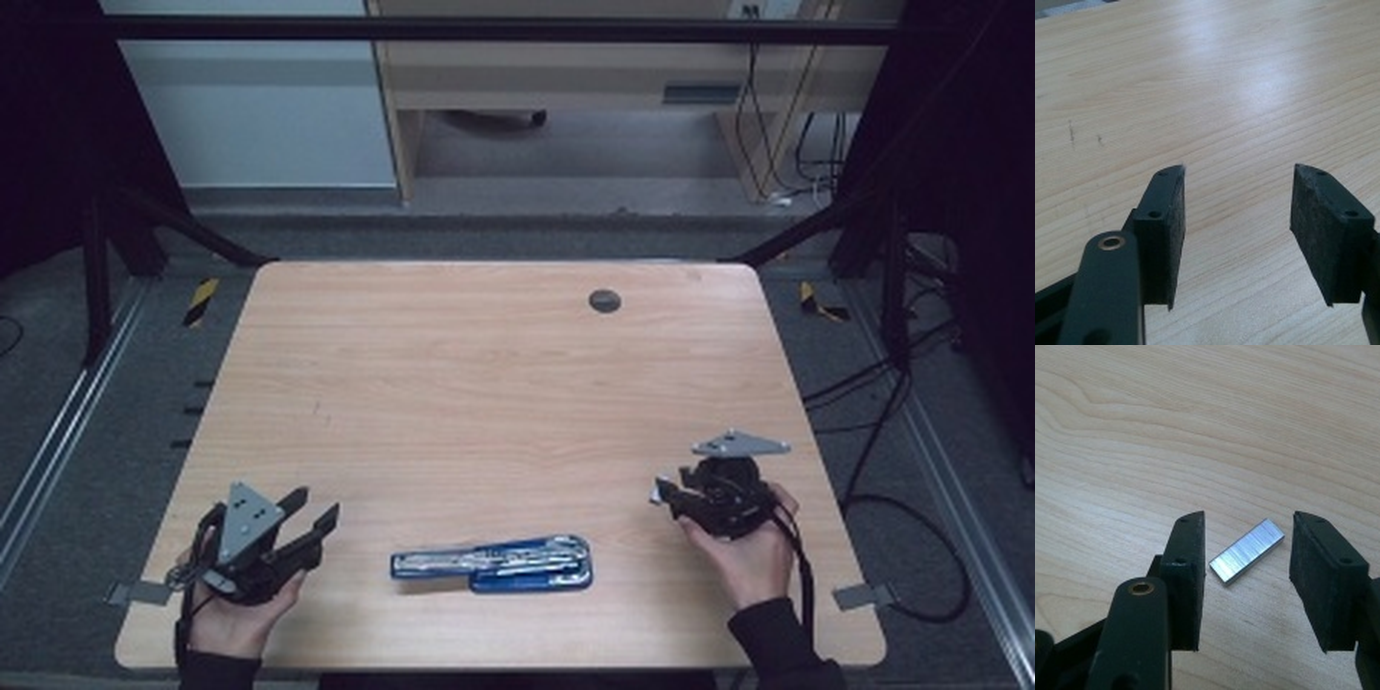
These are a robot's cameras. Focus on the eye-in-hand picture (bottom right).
How much distance separates the camera from the staple strip at pixel (x=1248, y=552), in mm?
143 mm.
What's the end-to-end length of the staple strip at pixel (x=1248, y=552), in mm?
35 mm.
Is the staple strip at pixel (x=1248, y=552) more than 23 mm wide, edge to edge? Return a boolean.
False
